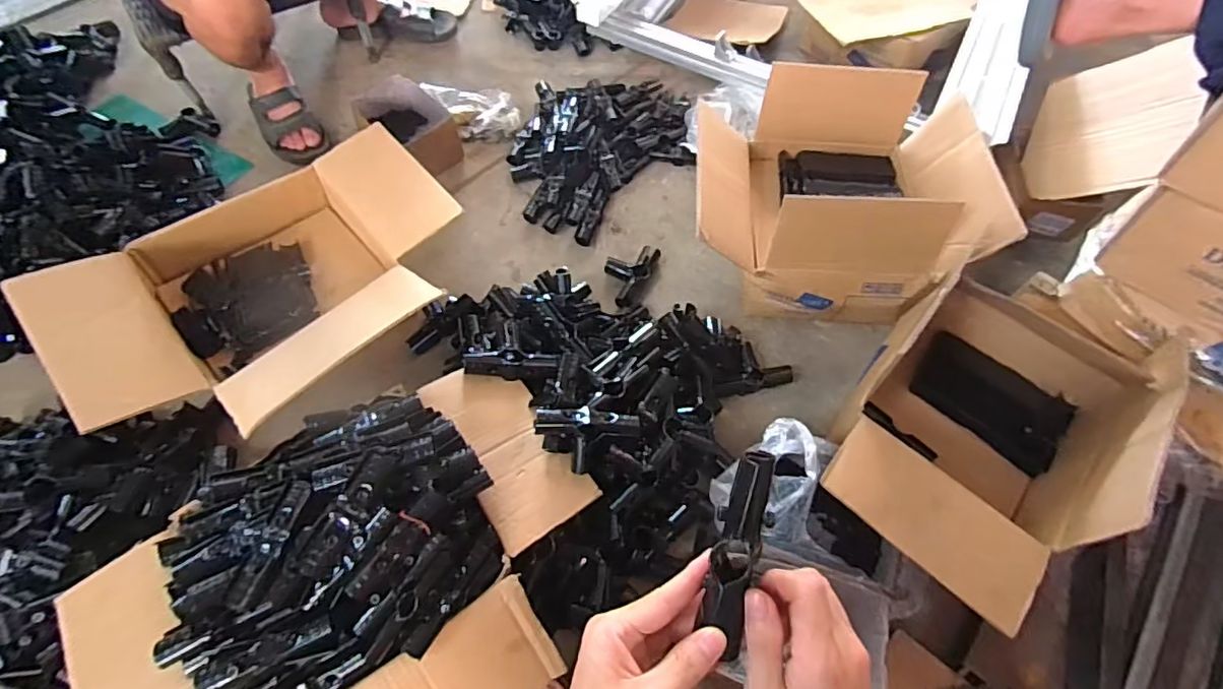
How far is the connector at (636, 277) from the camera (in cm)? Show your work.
Edge pixels: (658, 248), (618, 308)
Real size ≈ 13.1 cm
Apparent size = sqrt((658 - 618)^2 + (308 - 248)^2) = 72 px
Focal length ≈ 570 px
Depth = focal length * real size / apparent size = 570 * 13.1 / 72 = 103.7 cm
